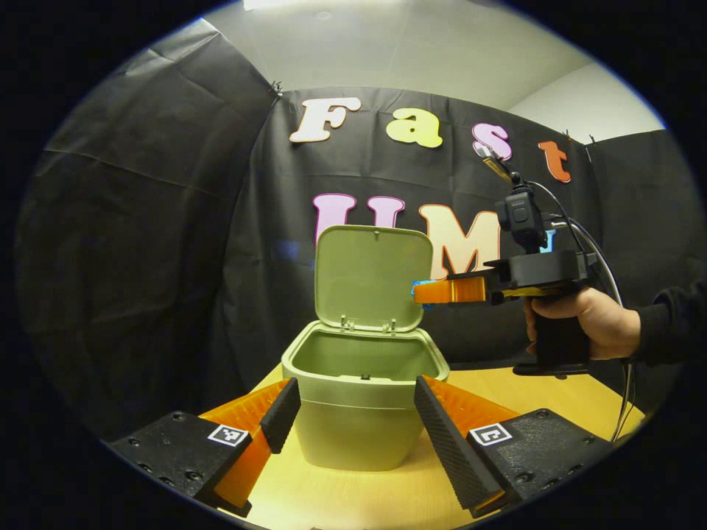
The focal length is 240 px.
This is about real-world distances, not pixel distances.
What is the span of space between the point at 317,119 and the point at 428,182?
543 millimetres

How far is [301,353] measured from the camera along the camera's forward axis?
0.949ft

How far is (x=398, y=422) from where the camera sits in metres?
0.208

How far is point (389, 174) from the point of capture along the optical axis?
0.750 metres

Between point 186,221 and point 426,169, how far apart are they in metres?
0.809

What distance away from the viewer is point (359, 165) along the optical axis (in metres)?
0.757

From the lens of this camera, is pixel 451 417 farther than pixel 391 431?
No

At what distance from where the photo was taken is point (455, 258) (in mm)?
732

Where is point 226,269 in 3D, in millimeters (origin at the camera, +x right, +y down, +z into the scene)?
(-459, 15, 753)

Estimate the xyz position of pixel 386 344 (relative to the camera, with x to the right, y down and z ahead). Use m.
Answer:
(0.056, 0.156, 0.379)

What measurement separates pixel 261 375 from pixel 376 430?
0.808 meters

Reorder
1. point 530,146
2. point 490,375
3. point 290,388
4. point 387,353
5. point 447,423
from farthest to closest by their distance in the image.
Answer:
point 530,146 → point 490,375 → point 387,353 → point 290,388 → point 447,423

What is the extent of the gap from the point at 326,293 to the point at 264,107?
976mm

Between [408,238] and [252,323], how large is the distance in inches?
28.75

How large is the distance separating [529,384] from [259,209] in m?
1.157

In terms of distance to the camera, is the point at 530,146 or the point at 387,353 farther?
the point at 530,146

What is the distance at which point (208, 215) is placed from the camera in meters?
0.620

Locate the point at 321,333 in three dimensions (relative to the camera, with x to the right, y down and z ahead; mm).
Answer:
(-54, 132, 375)

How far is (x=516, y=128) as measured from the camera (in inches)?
27.10

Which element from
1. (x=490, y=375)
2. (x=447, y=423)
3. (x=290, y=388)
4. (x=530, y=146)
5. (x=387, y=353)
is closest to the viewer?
(x=447, y=423)

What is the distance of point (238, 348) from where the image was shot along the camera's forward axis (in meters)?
0.793

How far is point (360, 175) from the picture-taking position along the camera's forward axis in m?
0.755
